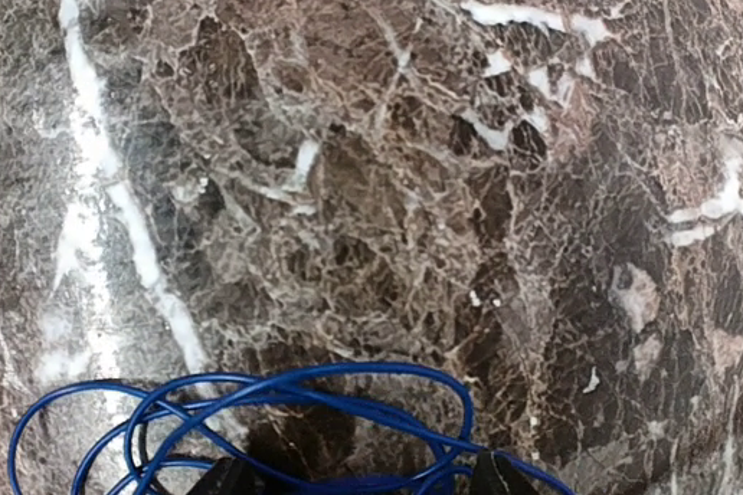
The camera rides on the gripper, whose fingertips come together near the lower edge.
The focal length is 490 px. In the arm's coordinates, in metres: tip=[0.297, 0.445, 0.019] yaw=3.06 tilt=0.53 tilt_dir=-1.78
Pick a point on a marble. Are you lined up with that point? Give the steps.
Marble: at (496, 135)
Spot straight below the gripper: (360, 474)
Offset right in the picture ~ 0.030 m
Offset up in the picture ~ 0.073 m
Picture right, in the arm's axes = (cos(yaw), sin(yaw)) = (cos(3.06), sin(3.06)) = (-0.997, 0.082)
Picture up, in the arm's axes = (-sin(yaw), cos(yaw)) = (-0.082, -0.997)
Move = offset right * picture right + offset up * picture up = 0.030 * (-0.997, 0.082) + 0.073 * (-0.082, -0.997) = (-0.036, -0.070) m
New position = tip + move = (0.297, 0.445) + (-0.036, -0.070) = (0.261, 0.375) m
Length of the move = sqrt((-0.036)**2 + (-0.070)**2) = 0.079 m
Lined up (within 0.02 m)? 0.079 >= 0.02, so no
